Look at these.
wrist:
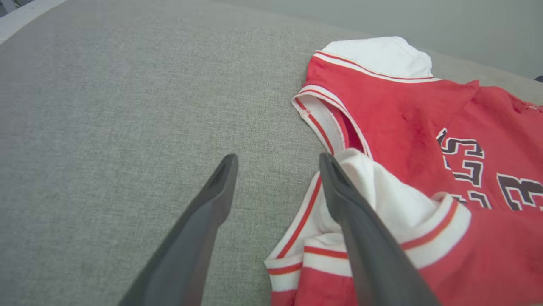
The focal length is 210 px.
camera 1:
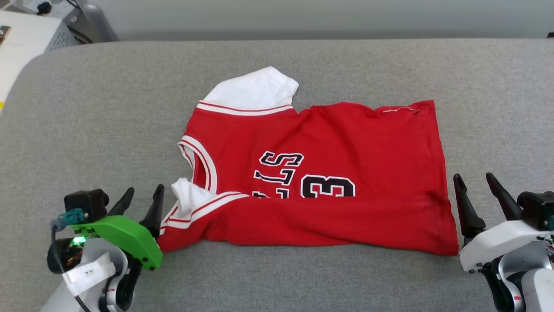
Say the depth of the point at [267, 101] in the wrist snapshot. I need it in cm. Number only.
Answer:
19.2
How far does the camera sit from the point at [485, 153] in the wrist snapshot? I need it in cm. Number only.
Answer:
20.3
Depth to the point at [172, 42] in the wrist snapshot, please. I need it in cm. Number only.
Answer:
22.1
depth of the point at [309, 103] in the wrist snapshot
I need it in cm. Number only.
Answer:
18.9
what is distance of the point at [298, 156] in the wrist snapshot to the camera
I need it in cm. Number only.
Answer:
16.8
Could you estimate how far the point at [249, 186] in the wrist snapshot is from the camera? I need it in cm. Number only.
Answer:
14.9
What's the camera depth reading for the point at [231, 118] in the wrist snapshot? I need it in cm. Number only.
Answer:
17.7
